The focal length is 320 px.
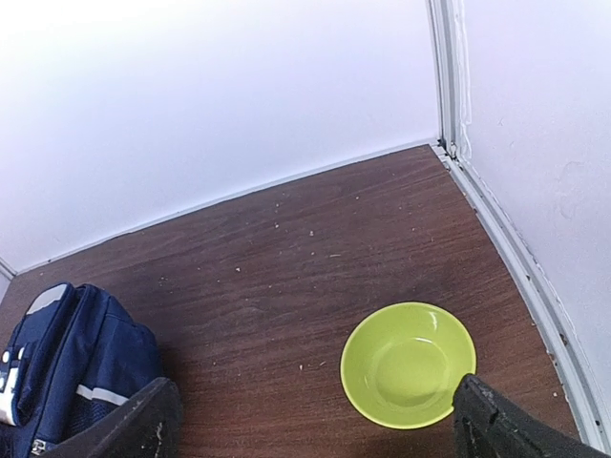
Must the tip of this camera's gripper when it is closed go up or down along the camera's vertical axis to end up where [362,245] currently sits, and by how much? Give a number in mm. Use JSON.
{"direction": "up", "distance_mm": 31}

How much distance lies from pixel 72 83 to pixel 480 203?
0.660 m

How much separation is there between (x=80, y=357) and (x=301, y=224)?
0.333m

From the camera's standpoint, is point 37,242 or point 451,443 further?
point 37,242

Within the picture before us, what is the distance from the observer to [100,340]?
274 millimetres

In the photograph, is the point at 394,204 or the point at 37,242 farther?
the point at 37,242

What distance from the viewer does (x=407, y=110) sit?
0.499 meters

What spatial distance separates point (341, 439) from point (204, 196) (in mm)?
467

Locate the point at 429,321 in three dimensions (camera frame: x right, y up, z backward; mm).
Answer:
(109, -86, -275)

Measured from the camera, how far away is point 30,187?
50.3cm

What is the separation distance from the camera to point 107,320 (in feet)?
0.965

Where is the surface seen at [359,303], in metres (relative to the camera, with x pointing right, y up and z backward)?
(0.055, -0.085, -0.352)

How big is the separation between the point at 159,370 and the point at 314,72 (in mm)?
450

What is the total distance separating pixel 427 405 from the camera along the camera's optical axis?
0.233 meters

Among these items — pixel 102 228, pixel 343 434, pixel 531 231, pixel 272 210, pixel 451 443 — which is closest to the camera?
pixel 451 443

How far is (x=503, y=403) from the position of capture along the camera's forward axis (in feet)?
0.218

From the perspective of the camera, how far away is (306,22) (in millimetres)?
392

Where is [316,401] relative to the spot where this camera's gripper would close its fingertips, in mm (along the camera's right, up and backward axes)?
(4, -117, -196)

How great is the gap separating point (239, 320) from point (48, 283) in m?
0.542

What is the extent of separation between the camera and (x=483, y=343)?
10.92 inches

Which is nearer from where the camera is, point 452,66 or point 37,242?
point 452,66

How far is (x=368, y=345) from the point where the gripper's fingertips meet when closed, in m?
0.202

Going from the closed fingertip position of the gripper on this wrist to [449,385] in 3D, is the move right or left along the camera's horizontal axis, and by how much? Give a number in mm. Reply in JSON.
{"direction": "right", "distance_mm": 121}

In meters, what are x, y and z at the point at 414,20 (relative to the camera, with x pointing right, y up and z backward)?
(0.155, 0.306, -0.395)

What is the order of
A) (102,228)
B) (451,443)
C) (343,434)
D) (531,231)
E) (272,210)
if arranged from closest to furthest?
(451,443) < (343,434) < (531,231) < (272,210) < (102,228)

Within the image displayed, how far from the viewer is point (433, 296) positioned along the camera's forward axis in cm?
33.1

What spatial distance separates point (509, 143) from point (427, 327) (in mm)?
265
